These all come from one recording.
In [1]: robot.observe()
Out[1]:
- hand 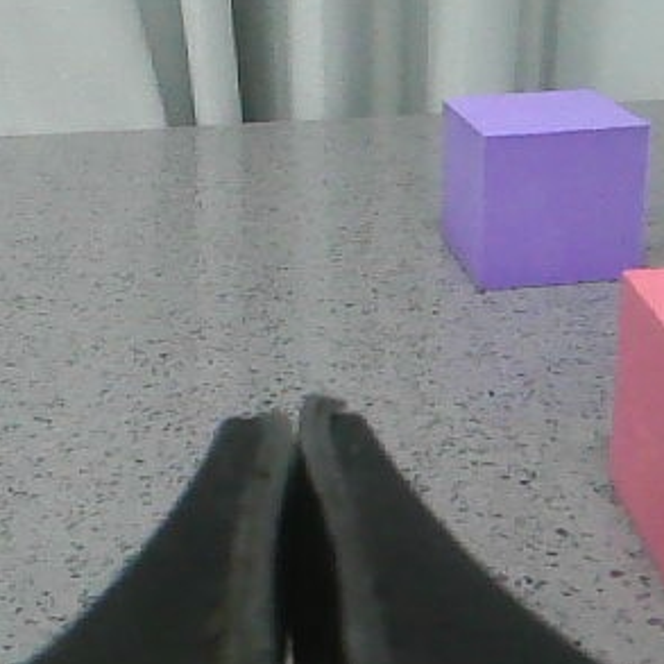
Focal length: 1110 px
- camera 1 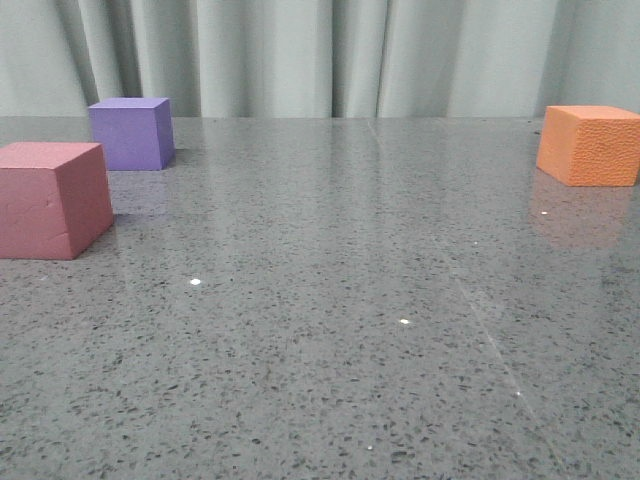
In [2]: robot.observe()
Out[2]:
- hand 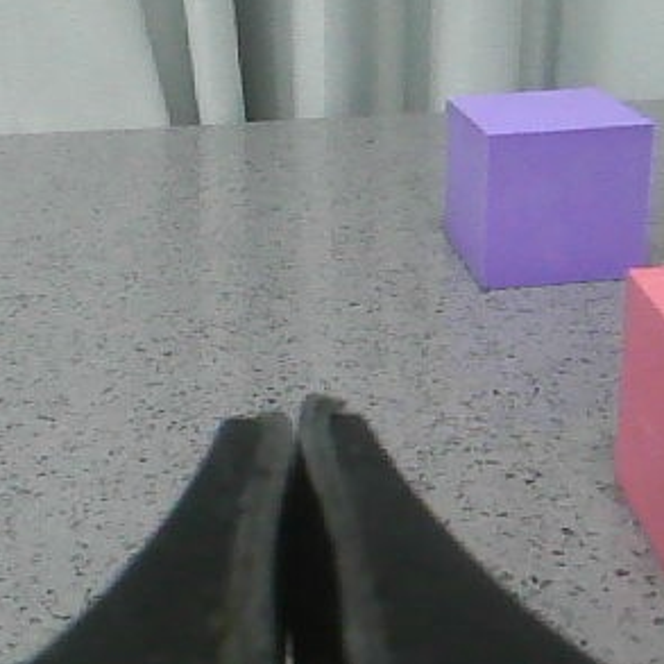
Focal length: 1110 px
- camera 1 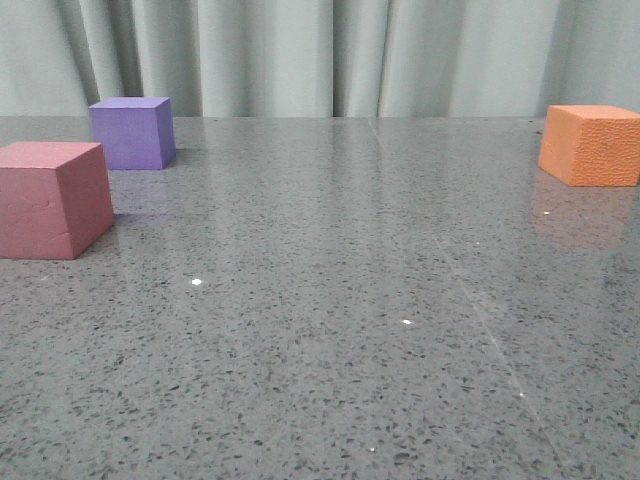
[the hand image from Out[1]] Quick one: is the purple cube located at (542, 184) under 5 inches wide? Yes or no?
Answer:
Yes
